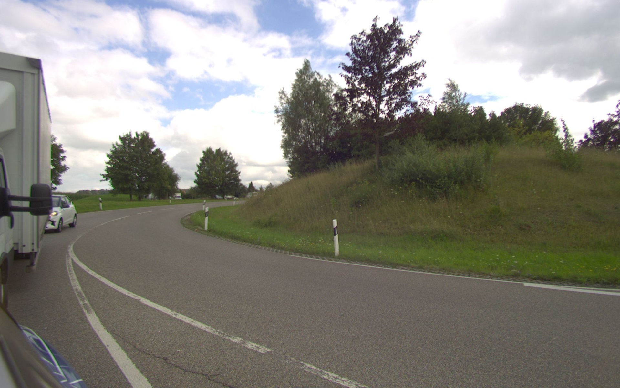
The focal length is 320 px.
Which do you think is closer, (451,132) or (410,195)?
(410,195)

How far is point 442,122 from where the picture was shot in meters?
25.9

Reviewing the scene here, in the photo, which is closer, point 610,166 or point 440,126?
point 610,166

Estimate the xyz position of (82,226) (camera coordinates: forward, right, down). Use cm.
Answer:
(1592, -1102, 160)

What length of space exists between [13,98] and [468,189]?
14349mm

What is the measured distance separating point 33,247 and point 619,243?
1434cm

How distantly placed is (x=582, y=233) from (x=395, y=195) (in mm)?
6548

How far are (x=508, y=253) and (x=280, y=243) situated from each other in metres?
7.28

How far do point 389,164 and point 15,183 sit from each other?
630 inches

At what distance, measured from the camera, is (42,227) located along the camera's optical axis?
5.35 metres

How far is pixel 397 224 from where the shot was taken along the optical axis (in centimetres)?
1282

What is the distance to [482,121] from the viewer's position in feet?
85.5

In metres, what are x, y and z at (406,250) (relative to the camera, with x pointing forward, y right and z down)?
(10.53, 3.30, 1.82)

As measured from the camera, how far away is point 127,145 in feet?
164

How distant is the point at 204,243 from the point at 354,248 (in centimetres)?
511

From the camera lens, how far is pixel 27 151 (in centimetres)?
483

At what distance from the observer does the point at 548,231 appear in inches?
420

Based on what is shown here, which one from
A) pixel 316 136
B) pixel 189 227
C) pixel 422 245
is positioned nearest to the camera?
pixel 422 245

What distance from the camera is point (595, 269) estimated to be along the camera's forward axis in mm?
7732

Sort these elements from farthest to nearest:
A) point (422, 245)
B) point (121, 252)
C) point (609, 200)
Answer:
point (609, 200) → point (422, 245) → point (121, 252)

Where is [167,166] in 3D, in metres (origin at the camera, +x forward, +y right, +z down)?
(54.01, -23.17, -4.38)

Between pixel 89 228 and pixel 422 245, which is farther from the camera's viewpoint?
pixel 89 228

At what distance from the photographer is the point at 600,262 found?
8.00 metres
